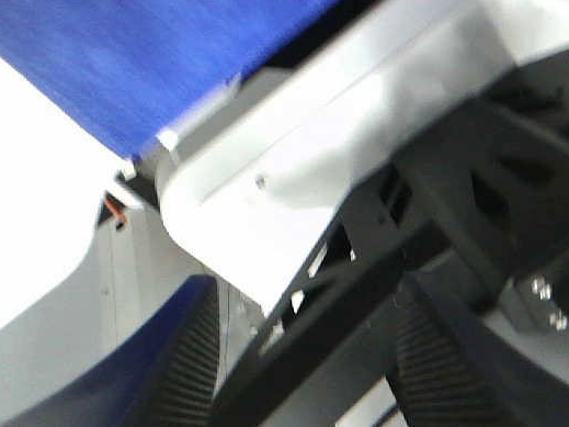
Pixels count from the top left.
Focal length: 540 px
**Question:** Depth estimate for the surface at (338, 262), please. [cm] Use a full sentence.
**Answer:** Seen from the camera, the surface at (338, 262) lies at a depth of 42.3 centimetres.

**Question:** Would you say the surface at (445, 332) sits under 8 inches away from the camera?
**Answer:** Yes.

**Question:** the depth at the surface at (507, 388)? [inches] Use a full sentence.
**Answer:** The surface at (507, 388) appears at a camera distance of 3.0 inches.

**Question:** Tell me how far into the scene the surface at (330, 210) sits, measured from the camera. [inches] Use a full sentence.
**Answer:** The camera is separated from the surface at (330, 210) by 19.8 inches.

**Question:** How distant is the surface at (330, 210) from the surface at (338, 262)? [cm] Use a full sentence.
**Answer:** The surface at (338, 262) and the surface at (330, 210) are 8.9 centimetres apart.

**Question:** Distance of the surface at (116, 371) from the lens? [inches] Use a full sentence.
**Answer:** The camera sees the surface at (116, 371) at a depth of 3.3 inches.

